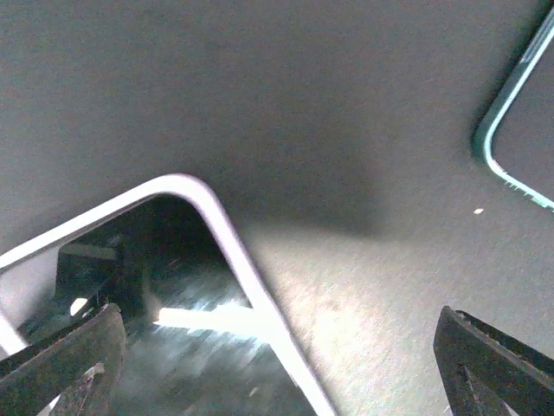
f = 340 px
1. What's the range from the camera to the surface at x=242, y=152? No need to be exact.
The depth is 11 cm.
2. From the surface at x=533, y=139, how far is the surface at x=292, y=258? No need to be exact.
Estimated: 9 cm.
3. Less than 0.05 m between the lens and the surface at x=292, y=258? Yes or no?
no
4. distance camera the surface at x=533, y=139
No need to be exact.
Somewhere near 12 cm.
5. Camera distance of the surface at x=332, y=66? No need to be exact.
Around 10 cm.
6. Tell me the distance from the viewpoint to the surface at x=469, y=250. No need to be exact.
I'd say 12 cm.
